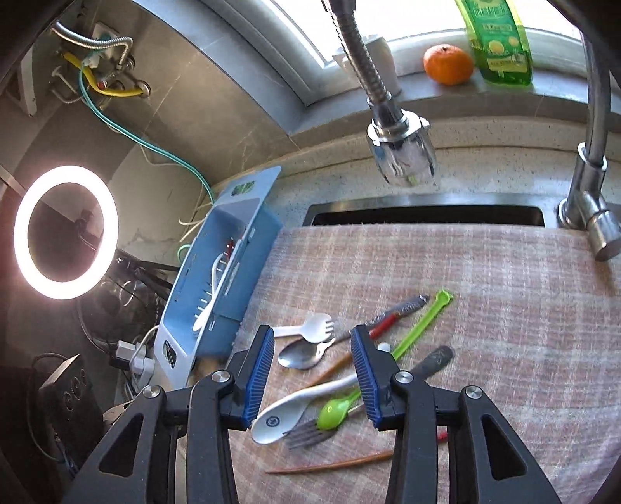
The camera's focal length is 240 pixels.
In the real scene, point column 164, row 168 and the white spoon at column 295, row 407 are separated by 64.3 centimetres, point to point.
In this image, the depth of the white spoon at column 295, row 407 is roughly 21.7 centimetres.
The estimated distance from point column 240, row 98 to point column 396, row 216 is 33.0 centimetres.
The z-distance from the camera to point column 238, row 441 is 23.9 centimetres.
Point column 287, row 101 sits 38.6 centimetres from the camera.
